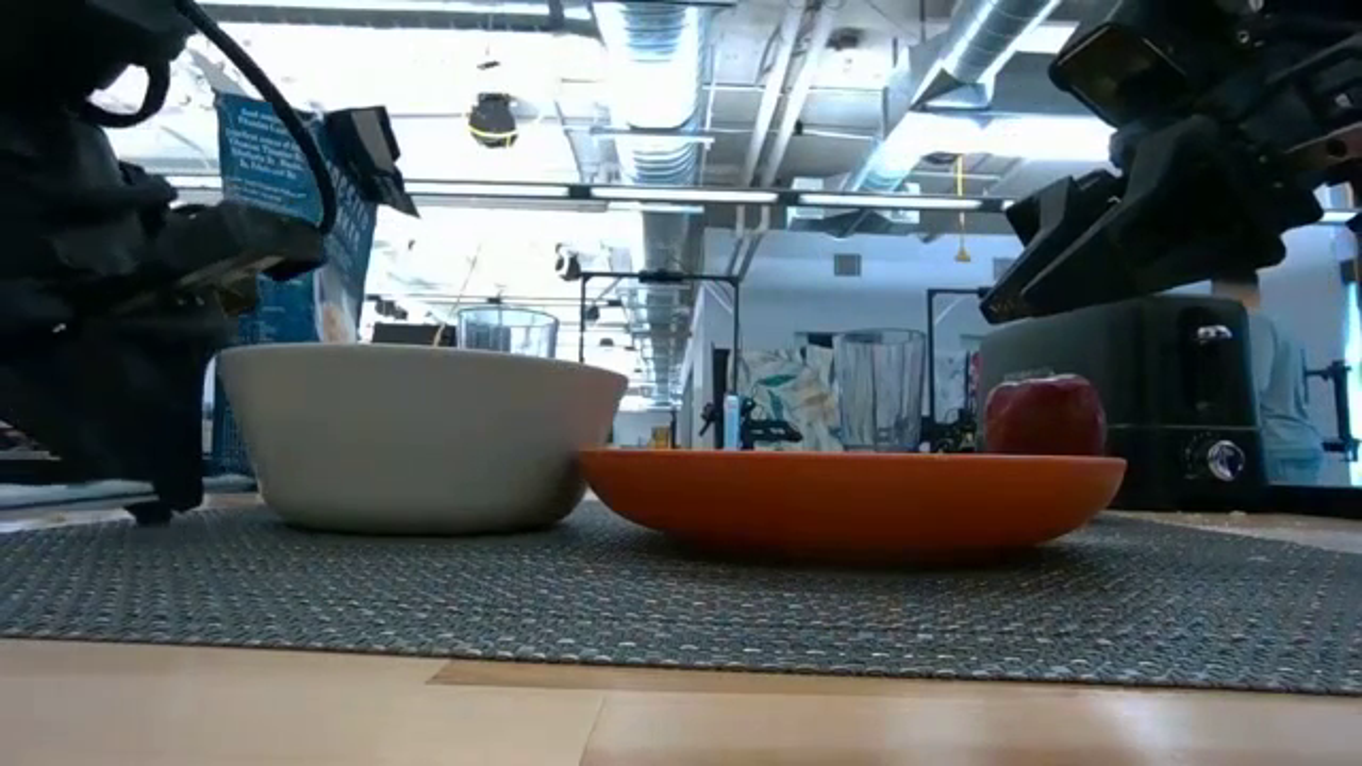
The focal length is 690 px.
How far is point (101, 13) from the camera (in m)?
0.22
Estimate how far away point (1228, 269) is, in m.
0.24
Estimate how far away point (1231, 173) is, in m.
0.23
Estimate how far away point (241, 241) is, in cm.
24.1
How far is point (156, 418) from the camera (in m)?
0.27
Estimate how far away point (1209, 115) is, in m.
0.23
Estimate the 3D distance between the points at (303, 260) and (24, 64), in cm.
10.3
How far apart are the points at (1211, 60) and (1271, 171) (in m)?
0.06
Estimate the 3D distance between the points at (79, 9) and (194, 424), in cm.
15.3
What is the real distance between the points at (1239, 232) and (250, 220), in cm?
34.7
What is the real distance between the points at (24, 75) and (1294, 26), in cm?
51.9
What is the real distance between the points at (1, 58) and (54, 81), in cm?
1.4
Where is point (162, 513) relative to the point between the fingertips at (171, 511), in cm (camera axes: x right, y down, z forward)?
-0.4, 0.1, 0.0
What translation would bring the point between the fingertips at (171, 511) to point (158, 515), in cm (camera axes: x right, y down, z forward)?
-0.4, 0.1, -0.2
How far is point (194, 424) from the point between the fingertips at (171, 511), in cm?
3.6
